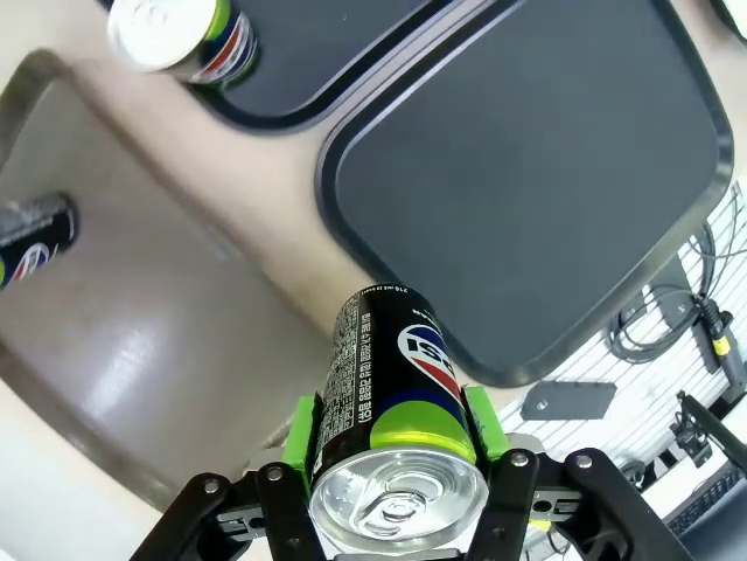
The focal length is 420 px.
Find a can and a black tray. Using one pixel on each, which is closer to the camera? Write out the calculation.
Can: at (398, 485), depth: about 10.1 cm
Black tray: at (540, 160), depth: about 28.6 cm
Compare the depths: 10.1 < 28.6
Closer to the camera: can
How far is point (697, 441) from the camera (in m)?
0.60
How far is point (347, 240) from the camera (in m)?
0.29
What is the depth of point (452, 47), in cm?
25.2
